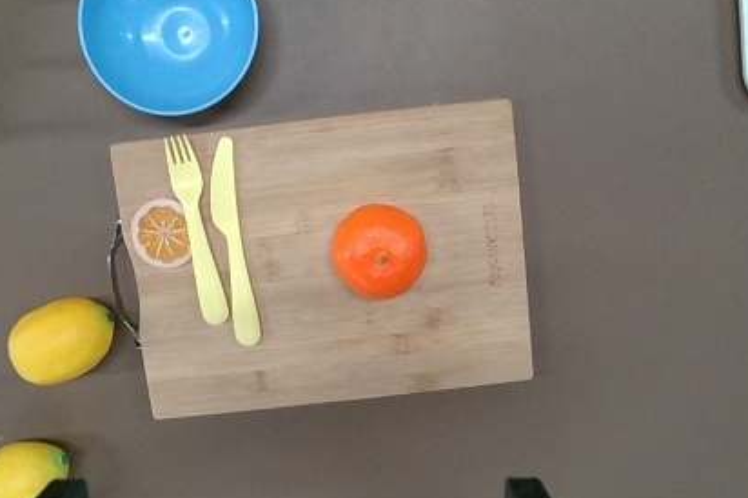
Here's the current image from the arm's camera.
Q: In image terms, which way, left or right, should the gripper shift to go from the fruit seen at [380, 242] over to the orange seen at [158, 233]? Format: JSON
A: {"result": "left"}
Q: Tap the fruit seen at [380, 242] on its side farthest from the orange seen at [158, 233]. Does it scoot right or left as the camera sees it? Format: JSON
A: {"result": "left"}
